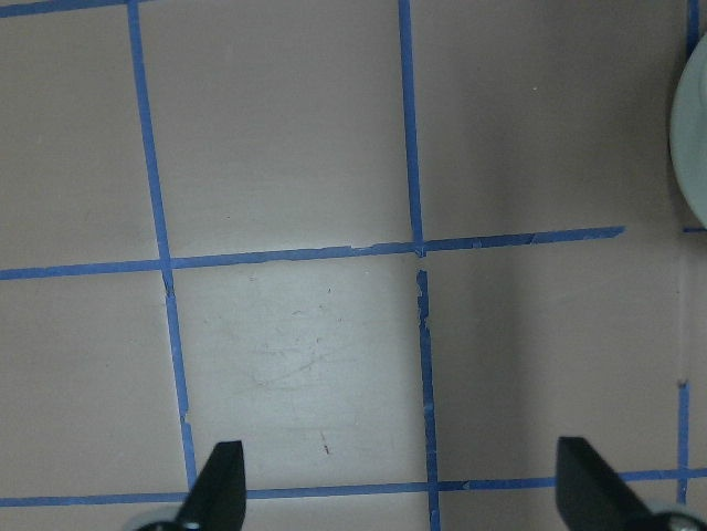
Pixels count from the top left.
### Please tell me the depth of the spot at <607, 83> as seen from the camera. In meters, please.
around 0.443 meters

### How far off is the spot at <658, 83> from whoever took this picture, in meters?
around 0.441 meters

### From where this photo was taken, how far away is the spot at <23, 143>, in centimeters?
around 47.3 centimeters

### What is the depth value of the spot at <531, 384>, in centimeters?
around 48.7 centimeters

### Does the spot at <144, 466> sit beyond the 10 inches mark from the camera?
yes

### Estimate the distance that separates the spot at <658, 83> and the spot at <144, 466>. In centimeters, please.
around 60.4 centimeters

